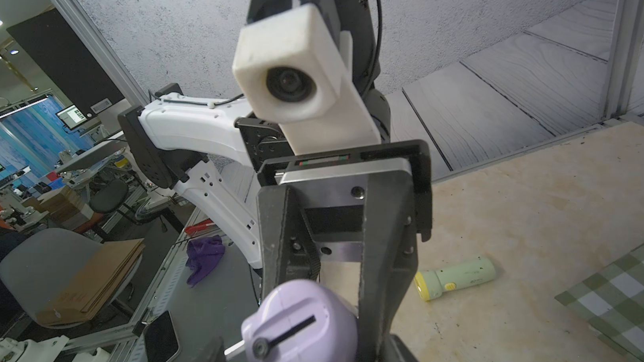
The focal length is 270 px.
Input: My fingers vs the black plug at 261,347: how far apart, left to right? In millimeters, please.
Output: 15 left
